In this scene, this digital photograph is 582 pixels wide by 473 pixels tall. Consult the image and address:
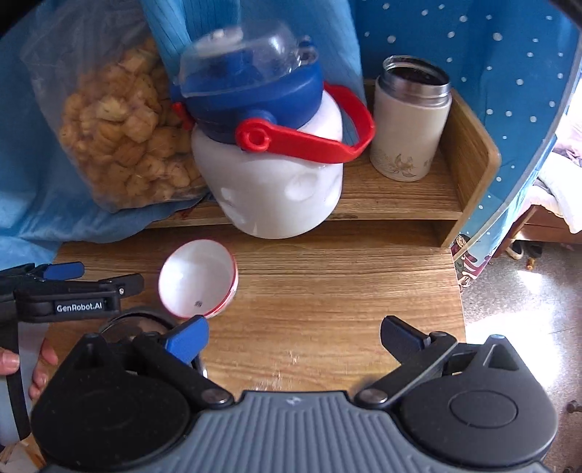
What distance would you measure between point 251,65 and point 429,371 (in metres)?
0.156

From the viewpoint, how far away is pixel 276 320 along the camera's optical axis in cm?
26.1

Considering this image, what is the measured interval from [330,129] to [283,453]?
164 millimetres

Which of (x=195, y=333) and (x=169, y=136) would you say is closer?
(x=195, y=333)

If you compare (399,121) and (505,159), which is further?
(505,159)

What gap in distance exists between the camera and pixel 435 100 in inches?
6.21

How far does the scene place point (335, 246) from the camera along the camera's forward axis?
0.964 feet

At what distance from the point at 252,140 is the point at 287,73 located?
43 mm

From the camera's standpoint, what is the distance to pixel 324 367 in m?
0.233

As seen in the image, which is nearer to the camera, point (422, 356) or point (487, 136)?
point (422, 356)

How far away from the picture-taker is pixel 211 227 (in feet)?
1.071

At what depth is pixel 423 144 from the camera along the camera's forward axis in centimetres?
19.6

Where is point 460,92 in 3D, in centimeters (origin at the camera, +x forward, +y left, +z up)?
(20.4, -17.3, 16.5)

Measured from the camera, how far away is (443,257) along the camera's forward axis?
0.270 meters

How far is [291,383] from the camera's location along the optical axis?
229mm

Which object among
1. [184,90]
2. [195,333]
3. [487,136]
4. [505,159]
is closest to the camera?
[195,333]

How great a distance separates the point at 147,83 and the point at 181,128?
55 millimetres

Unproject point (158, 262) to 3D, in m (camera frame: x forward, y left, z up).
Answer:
(0.312, 0.171, -0.014)

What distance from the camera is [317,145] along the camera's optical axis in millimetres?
138

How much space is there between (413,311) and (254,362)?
0.165m

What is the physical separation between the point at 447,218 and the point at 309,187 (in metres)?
0.148

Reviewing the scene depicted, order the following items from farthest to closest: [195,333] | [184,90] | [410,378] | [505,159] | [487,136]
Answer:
[505,159] > [487,136] > [184,90] > [195,333] > [410,378]

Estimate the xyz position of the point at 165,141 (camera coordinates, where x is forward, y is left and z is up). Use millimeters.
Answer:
(195, 108, 92)
